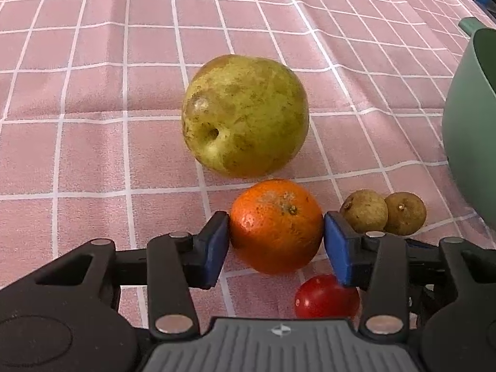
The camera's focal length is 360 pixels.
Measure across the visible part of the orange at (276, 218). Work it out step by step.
True size ≈ 4.2 cm
Endpoints: (274, 178), (279, 274)
Apparent size = √((279 − 274)² + (274 − 178)²) = 96 px
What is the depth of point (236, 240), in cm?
14.6
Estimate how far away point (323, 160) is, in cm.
21.8
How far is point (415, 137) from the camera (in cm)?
26.0
